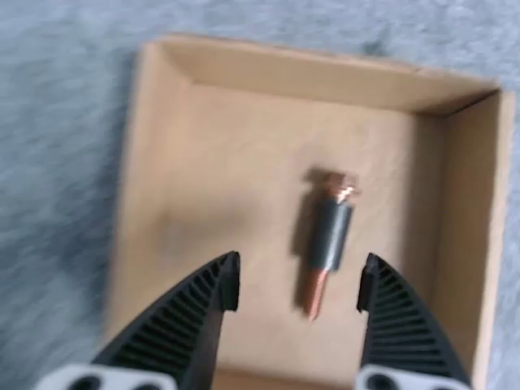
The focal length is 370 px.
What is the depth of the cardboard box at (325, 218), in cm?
15.5
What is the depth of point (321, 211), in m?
0.186
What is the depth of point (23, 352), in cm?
18.8
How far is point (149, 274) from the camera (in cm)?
18.1
